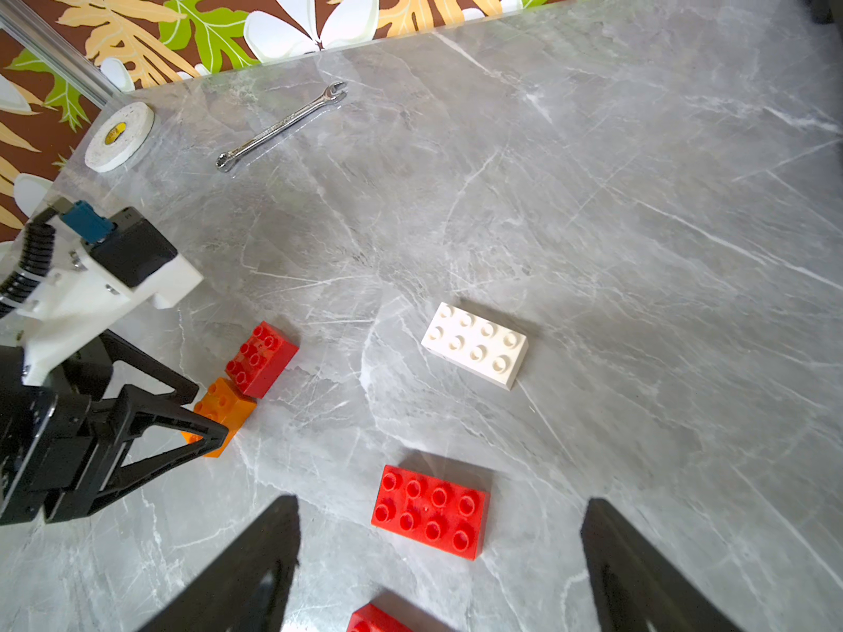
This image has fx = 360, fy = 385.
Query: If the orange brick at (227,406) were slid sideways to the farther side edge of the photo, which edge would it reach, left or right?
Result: Right
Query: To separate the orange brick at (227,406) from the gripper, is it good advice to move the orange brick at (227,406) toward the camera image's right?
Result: No
